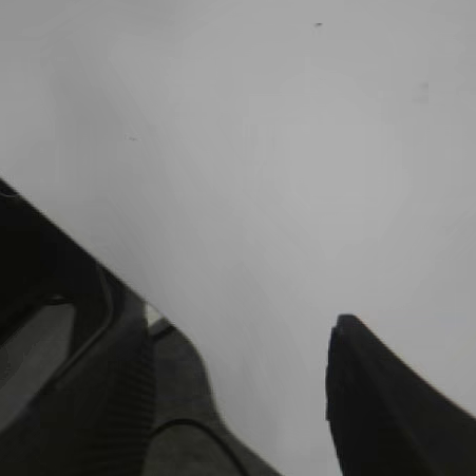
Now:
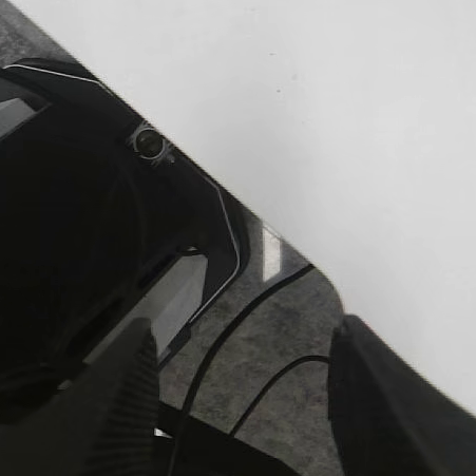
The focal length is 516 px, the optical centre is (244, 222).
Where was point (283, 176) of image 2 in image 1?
[145, 231]
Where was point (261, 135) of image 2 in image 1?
[121, 186]
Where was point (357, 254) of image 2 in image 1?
[221, 315]
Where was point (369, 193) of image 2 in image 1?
[235, 251]
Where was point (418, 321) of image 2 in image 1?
[282, 384]
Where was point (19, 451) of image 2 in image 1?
on the gripper
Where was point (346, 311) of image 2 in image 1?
[209, 376]
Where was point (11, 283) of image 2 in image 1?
out of view
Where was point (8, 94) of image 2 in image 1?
out of view
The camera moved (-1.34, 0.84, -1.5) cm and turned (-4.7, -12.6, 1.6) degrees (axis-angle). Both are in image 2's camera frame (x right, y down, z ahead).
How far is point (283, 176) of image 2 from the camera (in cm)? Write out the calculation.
Match in image 1: (145, 231)
Lens distortion: small
Without the rotation = (145, 231) rotated by (4.7, 12.6, -1.6) degrees = (259, 190)
Shift in x = 259 - 283 = -24 px
Pixels from centre = 259 - 244 = 15 px
Depth = (focal length * move right - pixels from centre * move ahead) / shift = (516 * (-1.34) - 15 * (-1.5)) / (-24) = (-691.44 - (-22.5)) / (-24) = -668.94 / (-24) = 27.9 cm
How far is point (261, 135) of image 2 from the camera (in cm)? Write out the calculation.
Match in image 1: (121, 186)
Lens distortion: small
Without the rotation = (121, 186) rotated by (4.7, 12.6, -1.6) degrees = (235, 146)
Shift in x = 235 - 261 = -26 px
Pixels from centre = 235 - 244 = -9 px
Depth = (focal length * move right - pixels from centre * move ahead) / shift = (516 * (-1.34) - (-9) * (-1.5)) / (-26) = (-691.44 - 13.5) / (-26) = -704.94 / (-26) = 27.1 cm
